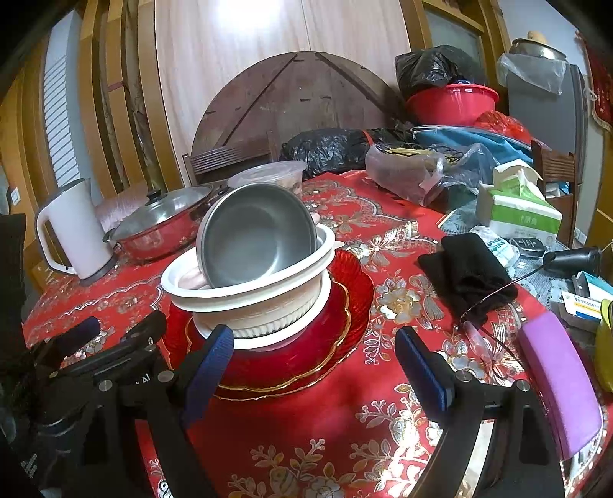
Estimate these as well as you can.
Depth of the red gold-rimmed plate at pixel (345, 307) from the viewer (cm)? Round it. Spell it out. twenty centimetres
